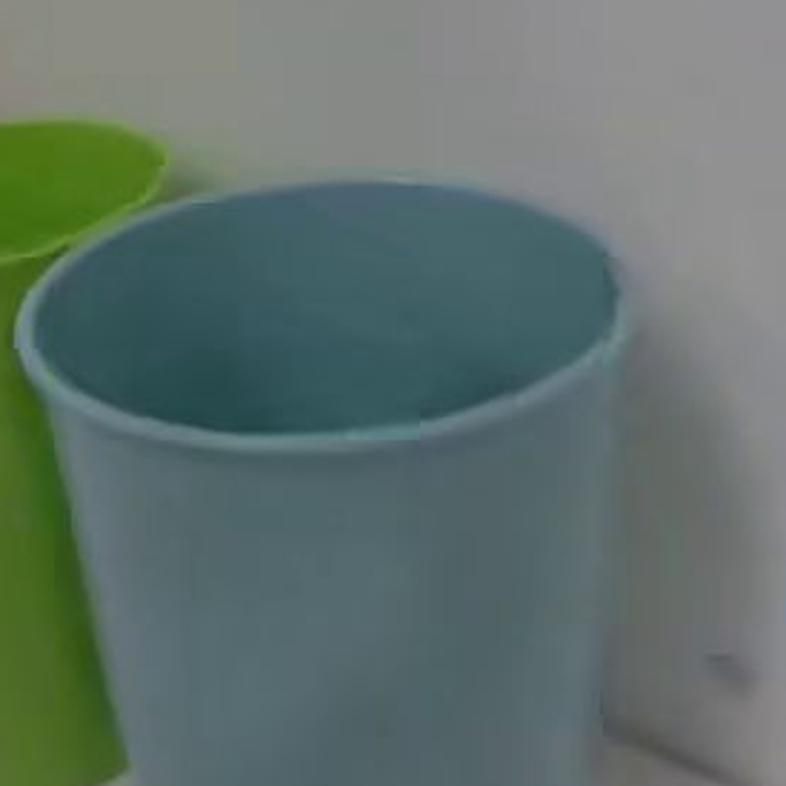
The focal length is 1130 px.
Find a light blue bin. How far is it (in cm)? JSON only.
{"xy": [347, 773], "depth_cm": 28.7}
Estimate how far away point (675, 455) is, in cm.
38.5
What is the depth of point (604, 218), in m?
0.366
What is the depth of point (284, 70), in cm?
41.4
